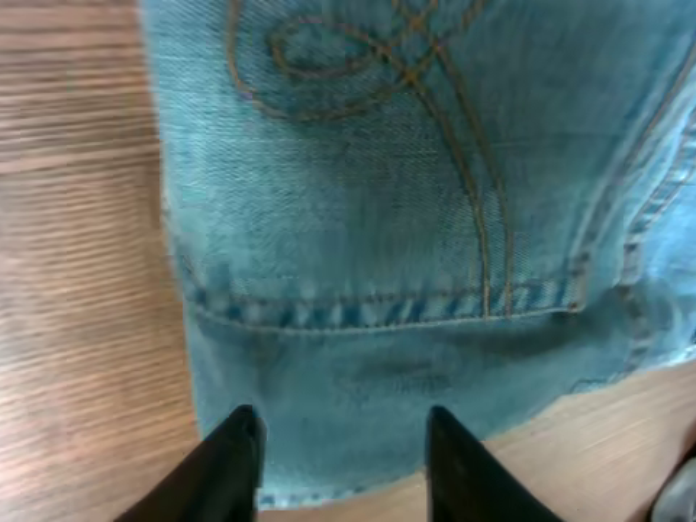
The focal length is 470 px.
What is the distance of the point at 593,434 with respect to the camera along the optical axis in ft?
1.036

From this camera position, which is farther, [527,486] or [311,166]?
[527,486]

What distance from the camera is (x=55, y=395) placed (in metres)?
0.136

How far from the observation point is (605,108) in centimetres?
16.5

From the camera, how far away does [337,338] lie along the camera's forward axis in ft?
0.512

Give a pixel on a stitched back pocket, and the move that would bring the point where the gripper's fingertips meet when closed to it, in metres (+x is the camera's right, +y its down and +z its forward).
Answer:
(389,145), offset (0.013, -0.068, 0.044)

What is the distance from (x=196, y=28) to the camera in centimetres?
10.9

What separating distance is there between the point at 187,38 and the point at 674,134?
0.181 m

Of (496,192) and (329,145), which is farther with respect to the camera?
(496,192)

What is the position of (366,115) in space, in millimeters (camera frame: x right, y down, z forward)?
(5, -41, 133)

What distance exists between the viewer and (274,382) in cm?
15.4

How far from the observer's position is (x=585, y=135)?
6.53 inches

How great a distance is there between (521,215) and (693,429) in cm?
37.7

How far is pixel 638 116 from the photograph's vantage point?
17.3 cm

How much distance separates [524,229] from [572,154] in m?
0.031

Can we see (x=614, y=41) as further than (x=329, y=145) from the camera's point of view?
Yes

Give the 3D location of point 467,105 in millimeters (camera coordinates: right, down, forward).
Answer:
(36, -48, 144)
